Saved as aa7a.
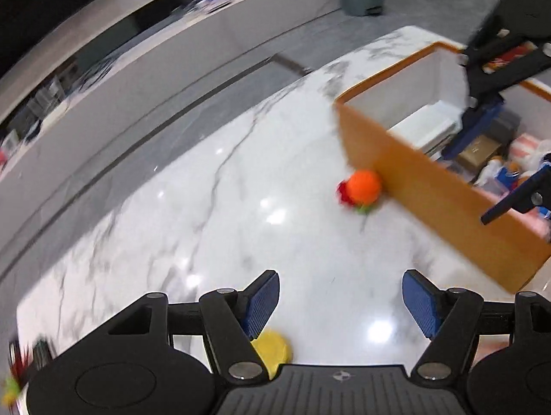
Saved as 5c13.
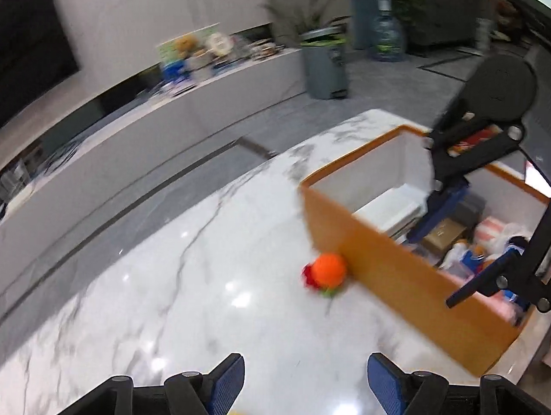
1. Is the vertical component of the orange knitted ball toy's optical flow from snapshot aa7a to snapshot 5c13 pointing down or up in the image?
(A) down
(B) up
(A) down
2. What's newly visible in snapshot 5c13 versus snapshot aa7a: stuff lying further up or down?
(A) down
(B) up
(B) up
